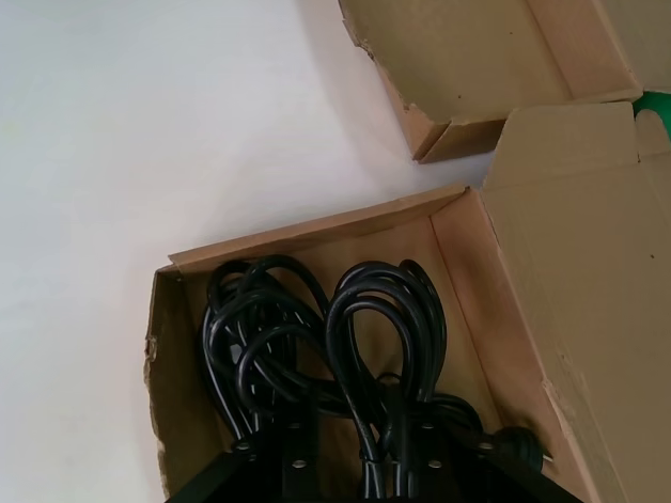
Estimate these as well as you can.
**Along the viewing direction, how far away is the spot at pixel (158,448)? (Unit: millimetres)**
about 192 mm

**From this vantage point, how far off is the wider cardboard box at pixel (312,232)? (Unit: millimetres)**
about 228 mm

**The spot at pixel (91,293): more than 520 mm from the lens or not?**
no

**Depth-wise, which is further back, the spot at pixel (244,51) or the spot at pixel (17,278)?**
the spot at pixel (244,51)

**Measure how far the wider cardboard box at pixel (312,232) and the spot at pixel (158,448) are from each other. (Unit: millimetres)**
about 128 mm

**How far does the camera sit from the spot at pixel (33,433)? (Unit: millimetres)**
about 227 mm

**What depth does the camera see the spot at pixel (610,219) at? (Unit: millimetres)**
about 296 mm

